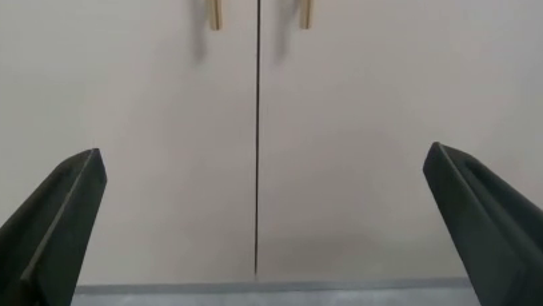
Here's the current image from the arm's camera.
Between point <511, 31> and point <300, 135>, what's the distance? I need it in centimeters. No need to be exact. 22 cm.
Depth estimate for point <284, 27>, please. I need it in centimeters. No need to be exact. 41 cm.
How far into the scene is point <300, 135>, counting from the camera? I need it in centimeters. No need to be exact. 49 cm.
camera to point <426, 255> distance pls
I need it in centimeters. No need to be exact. 67 cm.
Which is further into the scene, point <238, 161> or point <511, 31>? Point <238, 161>.
